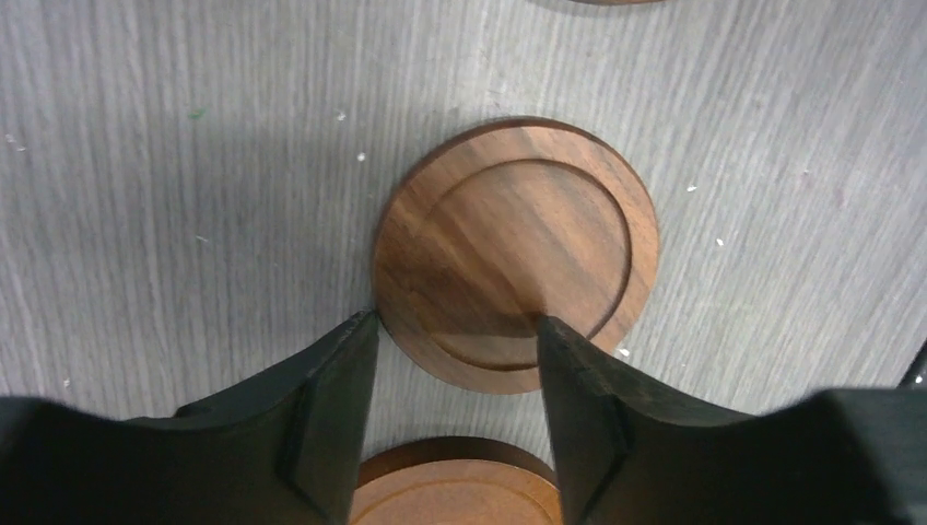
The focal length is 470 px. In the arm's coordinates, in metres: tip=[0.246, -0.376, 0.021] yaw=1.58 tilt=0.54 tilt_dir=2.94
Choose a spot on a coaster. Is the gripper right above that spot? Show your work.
Coaster: at (519, 240)
Spot straight below the gripper: (455, 322)
Error right in the picture ≈ 0.019 m
Error up in the picture ≈ 0.027 m
Picture right, in the arm's axes = (cos(yaw), sin(yaw)) = (cos(1.58), sin(1.58)) = (-0.009, 1.000)
Picture up, in the arm's axes = (-sin(yaw), cos(yaw)) = (-1.000, -0.009)
Move = error right × picture right + error up × picture up = 0.019 × (-0.009, 1.000) + 0.027 × (-1.000, -0.009) = (-0.027, 0.019) m
Target = tip + move = (0.246, -0.376) + (-0.027, 0.019) = (0.219, -0.357) m
Length of the move = √((-0.027)² + 0.019²) = 0.033 m
Lined up (within 0.02 m)? 0.033 ≥ 0.02, so no
